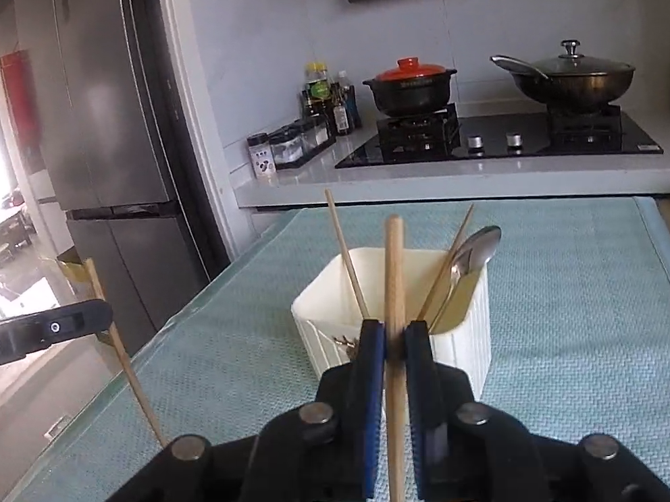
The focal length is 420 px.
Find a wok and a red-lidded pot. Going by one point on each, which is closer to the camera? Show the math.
Wok: at (566, 77), depth ≈ 81.4 cm
Red-lidded pot: at (408, 84), depth ≈ 99.8 cm
Comparison: 81.4 < 99.8
Closer to the camera: wok
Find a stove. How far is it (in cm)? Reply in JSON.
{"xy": [501, 142], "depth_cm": 95.8}
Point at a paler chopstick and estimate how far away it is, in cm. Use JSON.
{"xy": [394, 266], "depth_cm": 14.3}
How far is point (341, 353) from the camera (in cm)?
34.9
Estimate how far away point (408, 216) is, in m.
0.804
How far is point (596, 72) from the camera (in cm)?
80.5
